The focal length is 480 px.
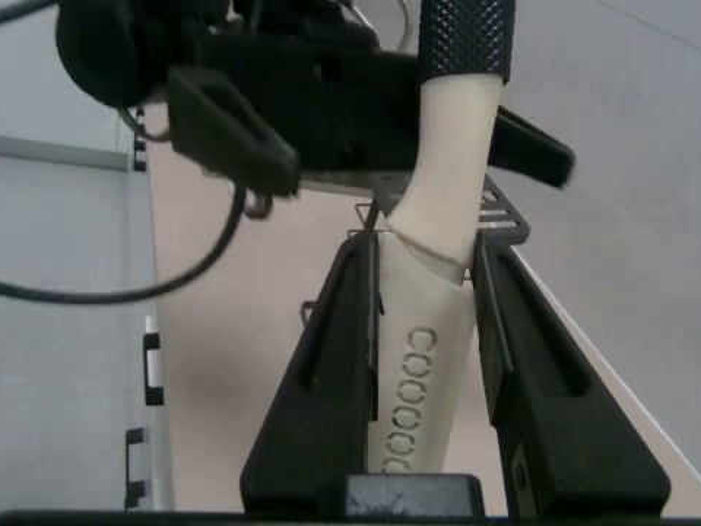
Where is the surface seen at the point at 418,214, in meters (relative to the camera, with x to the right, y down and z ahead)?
(0.016, -0.012, 0.114)

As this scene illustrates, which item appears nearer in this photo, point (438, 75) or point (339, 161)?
point (438, 75)

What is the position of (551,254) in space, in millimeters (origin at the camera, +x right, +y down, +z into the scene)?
(340, -14, 781)

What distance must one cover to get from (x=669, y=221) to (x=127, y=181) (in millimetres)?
1853

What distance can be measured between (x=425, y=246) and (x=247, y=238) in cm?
57.4

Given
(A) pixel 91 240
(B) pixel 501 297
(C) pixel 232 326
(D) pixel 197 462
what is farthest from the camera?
(A) pixel 91 240

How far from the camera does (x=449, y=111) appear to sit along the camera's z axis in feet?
0.358

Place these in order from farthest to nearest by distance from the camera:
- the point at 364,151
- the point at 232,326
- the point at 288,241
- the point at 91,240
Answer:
the point at 91,240 > the point at 288,241 > the point at 232,326 > the point at 364,151

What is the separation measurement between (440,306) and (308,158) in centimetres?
10.6

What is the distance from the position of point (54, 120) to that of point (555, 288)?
1.732m

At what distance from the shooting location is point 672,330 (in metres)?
0.599

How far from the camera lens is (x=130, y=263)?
1622mm

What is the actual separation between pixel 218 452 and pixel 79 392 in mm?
1012

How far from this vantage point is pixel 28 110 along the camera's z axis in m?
1.685

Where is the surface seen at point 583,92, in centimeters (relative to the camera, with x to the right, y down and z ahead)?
(37.2, -27.2, 72.9)

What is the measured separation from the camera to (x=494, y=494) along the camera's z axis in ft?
1.583

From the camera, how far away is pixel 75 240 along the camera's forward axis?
1.645 metres

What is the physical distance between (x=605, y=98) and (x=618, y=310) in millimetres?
322

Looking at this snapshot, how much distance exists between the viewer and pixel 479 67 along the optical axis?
4.22 inches

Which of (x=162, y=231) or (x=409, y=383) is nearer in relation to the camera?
(x=409, y=383)

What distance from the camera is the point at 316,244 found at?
712 mm

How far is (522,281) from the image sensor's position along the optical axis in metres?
0.102

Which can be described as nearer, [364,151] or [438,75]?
[438,75]
